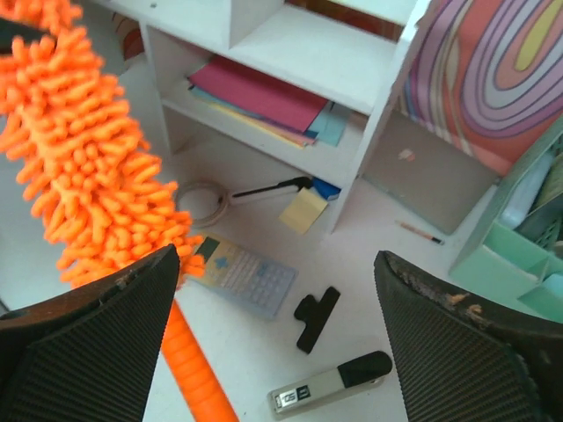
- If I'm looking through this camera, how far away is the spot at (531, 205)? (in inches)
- 20.8 in
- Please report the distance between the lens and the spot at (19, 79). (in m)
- 0.243 m
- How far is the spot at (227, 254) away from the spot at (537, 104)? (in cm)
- 60.6 cm
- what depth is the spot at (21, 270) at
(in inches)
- 19.0 in
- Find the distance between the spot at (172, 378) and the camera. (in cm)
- 42.2 cm
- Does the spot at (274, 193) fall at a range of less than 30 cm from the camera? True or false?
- False
